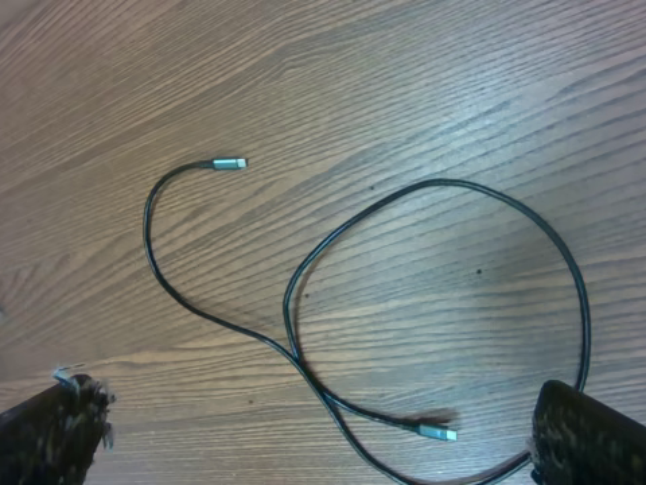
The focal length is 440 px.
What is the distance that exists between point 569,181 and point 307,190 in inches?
7.56

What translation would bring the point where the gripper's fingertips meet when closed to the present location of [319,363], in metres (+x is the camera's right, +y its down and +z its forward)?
(-0.003, 0.068, 0.278)

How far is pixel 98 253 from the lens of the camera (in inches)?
17.77

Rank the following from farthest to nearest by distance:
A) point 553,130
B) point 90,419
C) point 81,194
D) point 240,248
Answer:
point 81,194, point 240,248, point 553,130, point 90,419

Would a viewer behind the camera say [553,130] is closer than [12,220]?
Yes

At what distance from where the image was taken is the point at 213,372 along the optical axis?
414 millimetres

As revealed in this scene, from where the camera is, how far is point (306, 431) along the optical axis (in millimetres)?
385

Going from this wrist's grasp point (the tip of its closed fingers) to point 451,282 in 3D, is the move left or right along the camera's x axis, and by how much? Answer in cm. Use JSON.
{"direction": "right", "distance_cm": 9.6}

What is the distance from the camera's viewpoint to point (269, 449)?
0.401m

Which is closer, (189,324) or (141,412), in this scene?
(189,324)

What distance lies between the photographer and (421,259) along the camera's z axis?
0.333m

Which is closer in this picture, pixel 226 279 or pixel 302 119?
pixel 302 119

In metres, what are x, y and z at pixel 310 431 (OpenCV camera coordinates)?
(-0.011, 0.166, 0.384)

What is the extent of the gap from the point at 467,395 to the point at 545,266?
11.3cm

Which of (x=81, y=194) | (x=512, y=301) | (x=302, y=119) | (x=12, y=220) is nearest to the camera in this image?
(x=512, y=301)

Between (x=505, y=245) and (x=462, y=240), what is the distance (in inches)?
1.17

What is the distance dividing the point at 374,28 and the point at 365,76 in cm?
3.5

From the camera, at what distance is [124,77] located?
0.417m

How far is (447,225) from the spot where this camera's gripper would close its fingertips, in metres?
0.251

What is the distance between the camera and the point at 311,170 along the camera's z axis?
35.8cm

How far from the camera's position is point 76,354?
0.479 meters

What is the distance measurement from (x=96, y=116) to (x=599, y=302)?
1.537ft

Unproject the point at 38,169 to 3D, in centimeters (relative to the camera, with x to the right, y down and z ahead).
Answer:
(-30.9, -8.0, 47.1)

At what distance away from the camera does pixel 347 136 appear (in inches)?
13.56

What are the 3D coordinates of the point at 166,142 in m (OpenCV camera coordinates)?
(-0.146, -0.094, 0.407)

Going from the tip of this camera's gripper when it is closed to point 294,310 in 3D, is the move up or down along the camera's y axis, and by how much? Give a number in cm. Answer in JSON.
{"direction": "down", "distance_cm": 2.4}

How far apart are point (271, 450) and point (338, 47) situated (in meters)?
0.353
